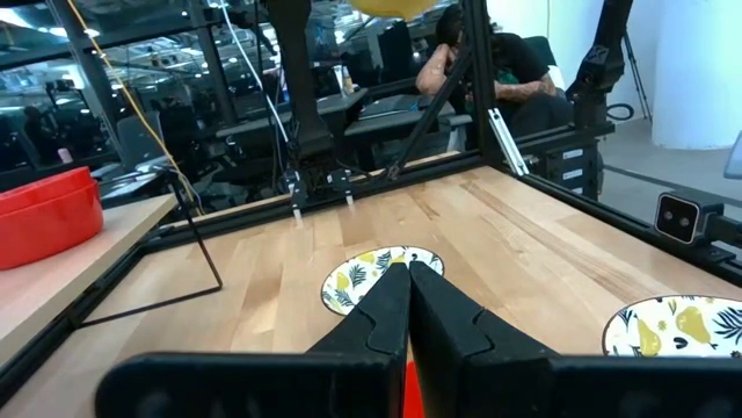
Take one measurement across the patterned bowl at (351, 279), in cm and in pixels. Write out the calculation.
Physical size ≈ 12.1 cm
Edges: (321, 297), (431, 251)
Apparent size = √((431 − 321)² + (297 − 251)²) = 119 px
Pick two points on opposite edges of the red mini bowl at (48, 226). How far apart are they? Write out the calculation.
Physical size ≈ 4.5 cm
Edges: (40, 203), (57, 252)
Apparent size = √((57 − 40)² + (252 − 203)²) = 52 px
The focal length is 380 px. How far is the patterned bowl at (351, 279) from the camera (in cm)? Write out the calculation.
Depth = focal length × physical size ÷ apparent size = 380 × 12.1 ÷ 119 = 38.6 cm
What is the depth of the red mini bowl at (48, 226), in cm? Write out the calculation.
Depth = focal length × physical size ÷ apparent size = 380 × 4.5 ÷ 52 = 32.9 cm
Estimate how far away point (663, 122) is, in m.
2.970
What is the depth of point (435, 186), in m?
0.740
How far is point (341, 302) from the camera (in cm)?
37.5
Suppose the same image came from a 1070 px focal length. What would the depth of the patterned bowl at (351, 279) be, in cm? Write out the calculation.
Depth = focal length × physical size ÷ apparent size = 1070 × 12.1 ÷ 119 = 108.8 cm
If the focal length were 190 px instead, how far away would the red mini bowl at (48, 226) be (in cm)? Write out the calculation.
Depth = focal length × physical size ÷ apparent size = 190 × 4.5 ÷ 52 = 16.4 cm
